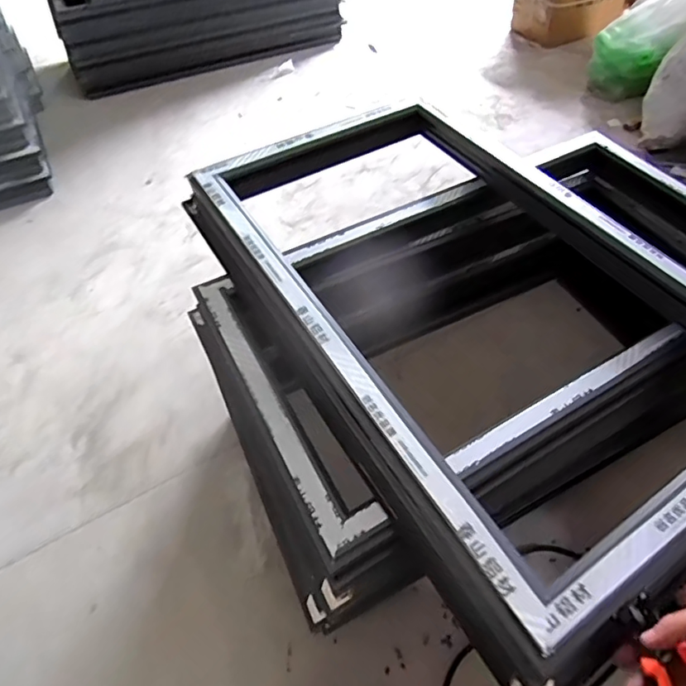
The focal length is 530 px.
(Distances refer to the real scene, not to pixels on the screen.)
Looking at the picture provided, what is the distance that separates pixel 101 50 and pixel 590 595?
2.43m

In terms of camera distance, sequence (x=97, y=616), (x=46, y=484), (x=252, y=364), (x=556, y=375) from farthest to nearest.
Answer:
(x=556, y=375) > (x=46, y=484) > (x=97, y=616) > (x=252, y=364)

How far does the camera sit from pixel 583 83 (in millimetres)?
2046

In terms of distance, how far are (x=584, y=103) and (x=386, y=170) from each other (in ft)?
3.14

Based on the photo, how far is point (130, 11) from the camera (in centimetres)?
210.4

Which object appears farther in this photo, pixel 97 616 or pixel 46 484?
pixel 46 484

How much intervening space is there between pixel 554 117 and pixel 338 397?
1779mm

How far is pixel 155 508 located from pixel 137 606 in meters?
0.17

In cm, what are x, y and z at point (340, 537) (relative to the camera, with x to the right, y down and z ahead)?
(0.1, 21.1, 59.9)

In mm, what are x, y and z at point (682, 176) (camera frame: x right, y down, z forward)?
(1100, -541, 1578)

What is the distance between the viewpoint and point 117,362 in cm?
132.0

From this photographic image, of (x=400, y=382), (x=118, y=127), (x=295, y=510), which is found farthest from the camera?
(x=118, y=127)

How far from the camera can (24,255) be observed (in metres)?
1.64

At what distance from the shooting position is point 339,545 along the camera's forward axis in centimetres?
59.5

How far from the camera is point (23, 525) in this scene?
3.595 feet

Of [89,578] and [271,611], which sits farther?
[89,578]

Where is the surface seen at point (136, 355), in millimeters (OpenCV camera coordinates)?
(-470, 24, 1314)

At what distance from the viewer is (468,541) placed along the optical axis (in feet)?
1.64

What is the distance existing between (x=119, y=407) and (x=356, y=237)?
681 millimetres

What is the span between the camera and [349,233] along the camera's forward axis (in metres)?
0.91

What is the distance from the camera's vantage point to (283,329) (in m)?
0.74

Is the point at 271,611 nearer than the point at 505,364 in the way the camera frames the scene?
Yes

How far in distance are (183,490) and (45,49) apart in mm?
1941
